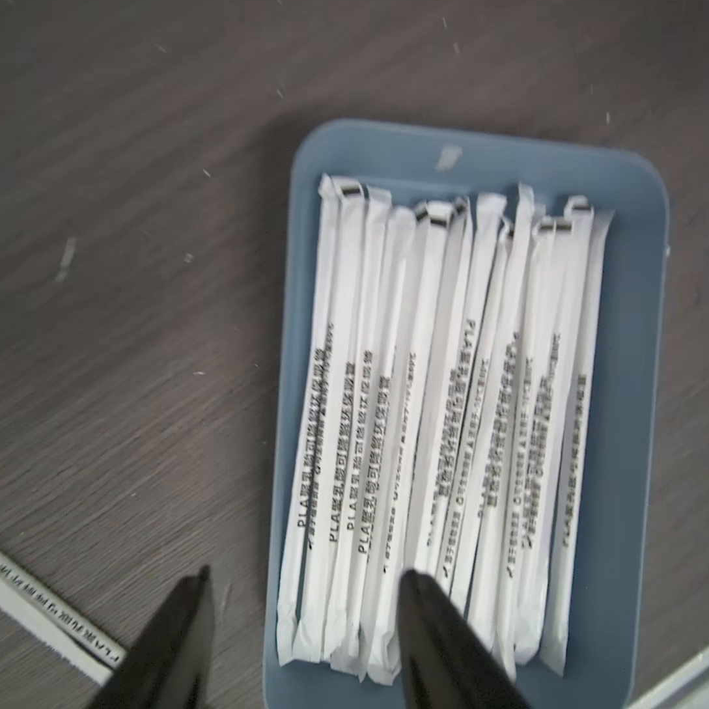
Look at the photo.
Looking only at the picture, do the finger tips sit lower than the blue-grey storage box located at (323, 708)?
No.
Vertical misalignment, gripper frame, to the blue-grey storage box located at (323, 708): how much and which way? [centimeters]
Shift 14.8 centimetres down to line up.
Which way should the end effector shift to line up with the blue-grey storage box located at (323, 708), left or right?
Right, no doubt.
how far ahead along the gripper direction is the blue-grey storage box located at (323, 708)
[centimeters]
The blue-grey storage box located at (323, 708) is 5.5 centimetres ahead.
